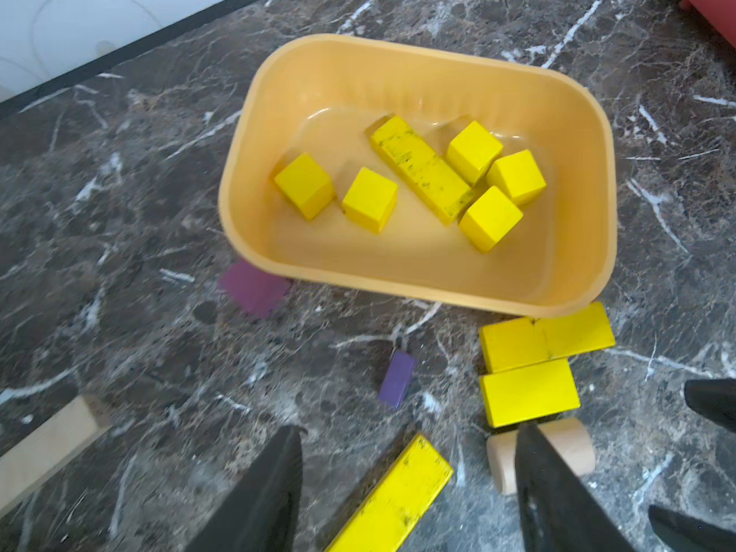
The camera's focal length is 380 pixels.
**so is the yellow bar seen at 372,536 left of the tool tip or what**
Yes

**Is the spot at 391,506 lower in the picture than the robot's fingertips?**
Yes

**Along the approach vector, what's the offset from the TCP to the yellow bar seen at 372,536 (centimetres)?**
Around 6.1 centimetres

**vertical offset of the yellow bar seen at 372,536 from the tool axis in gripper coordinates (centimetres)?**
Down: 16.4 centimetres

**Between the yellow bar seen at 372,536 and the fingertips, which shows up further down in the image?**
The yellow bar seen at 372,536

